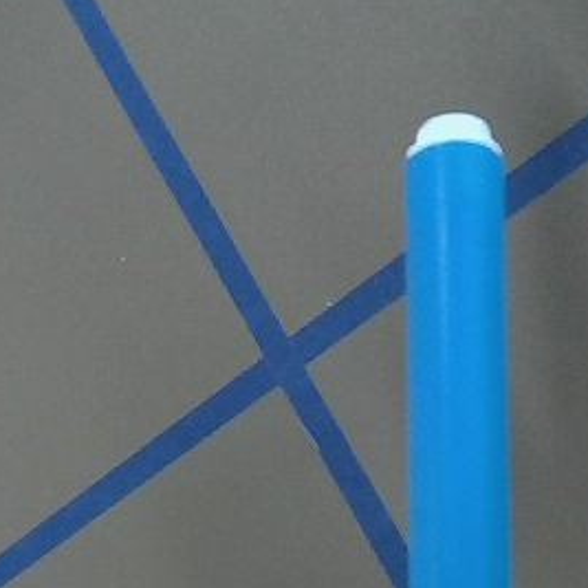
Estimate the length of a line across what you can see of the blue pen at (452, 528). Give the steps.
True span ≈ 1.4 cm
Endpoints: (410, 529), (510, 528)
Span in the image = √((510 − 410)² + (529 − 528)²) = 100 px
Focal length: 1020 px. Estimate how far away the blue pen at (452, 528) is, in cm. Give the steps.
Distance = focal length × true span / span in the image = 1020 × 1.4 / 100 = 14.3 cm
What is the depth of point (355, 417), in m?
0.30
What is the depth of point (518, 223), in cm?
28.1
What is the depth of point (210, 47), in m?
0.32
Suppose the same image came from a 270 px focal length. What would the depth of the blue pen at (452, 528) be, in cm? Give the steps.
Distance = focal length × true span / span in the image = 270 × 1.4 / 100 = 3.8 cm
